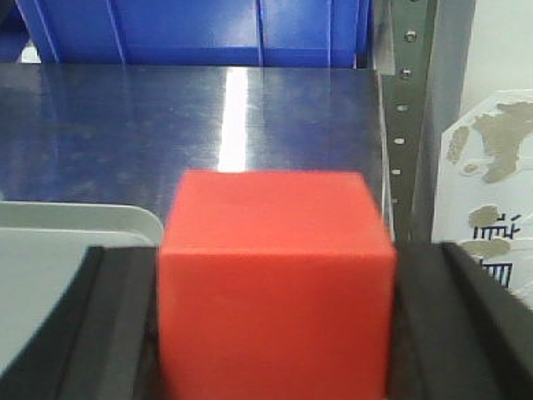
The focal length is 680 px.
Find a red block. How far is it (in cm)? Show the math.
Position in the image: (278, 259)
Opposite edges: (159, 308), (390, 312)
Apparent span = √((390 − 159)² + (312 − 308)²) = 231 px
True span ≈ 3.3 cm
Distance = focal length × true span / apparent span = 680 × 3.3 / 231 = 9.7 cm
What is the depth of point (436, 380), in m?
0.097
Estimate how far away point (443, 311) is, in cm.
9.9
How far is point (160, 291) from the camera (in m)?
0.093
